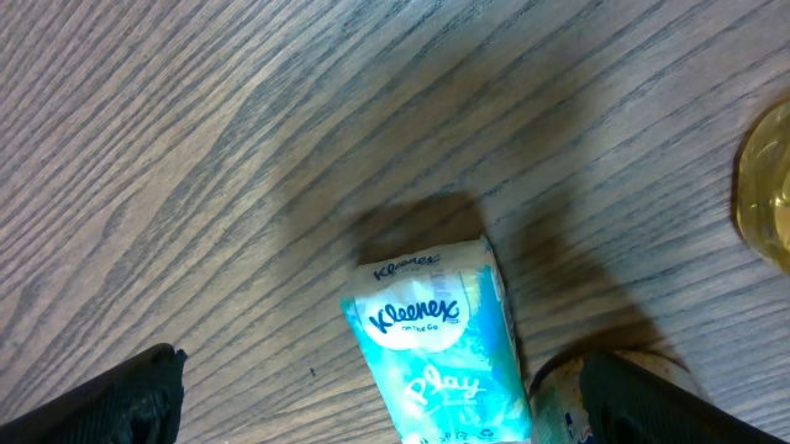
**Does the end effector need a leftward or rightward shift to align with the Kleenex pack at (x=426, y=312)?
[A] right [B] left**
[A] right

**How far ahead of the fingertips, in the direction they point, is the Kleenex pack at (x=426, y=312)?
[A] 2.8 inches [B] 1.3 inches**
[B] 1.3 inches

